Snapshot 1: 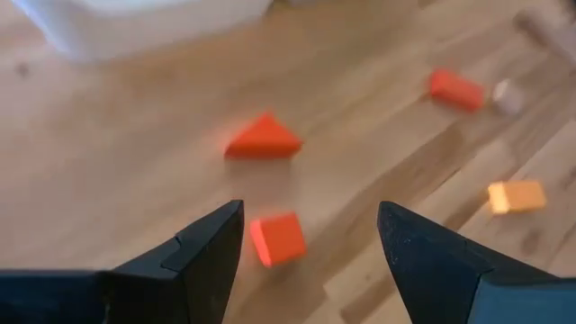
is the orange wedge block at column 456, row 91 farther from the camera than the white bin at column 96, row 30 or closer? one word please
farther

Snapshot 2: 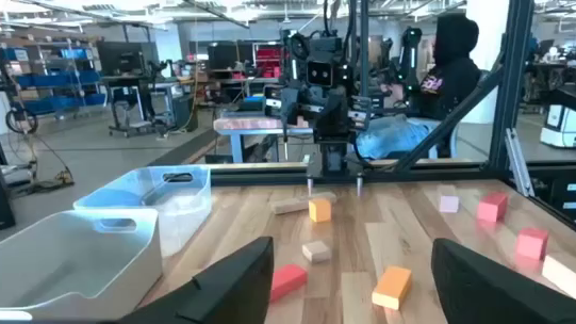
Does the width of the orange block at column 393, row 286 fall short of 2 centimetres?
nope

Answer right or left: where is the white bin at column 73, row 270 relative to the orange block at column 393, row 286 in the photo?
left

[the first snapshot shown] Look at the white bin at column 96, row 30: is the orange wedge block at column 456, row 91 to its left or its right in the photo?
right

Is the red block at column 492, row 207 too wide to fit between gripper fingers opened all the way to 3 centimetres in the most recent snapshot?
yep

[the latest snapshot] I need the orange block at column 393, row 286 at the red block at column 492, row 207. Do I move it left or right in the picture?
right

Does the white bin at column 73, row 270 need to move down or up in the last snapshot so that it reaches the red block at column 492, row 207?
up

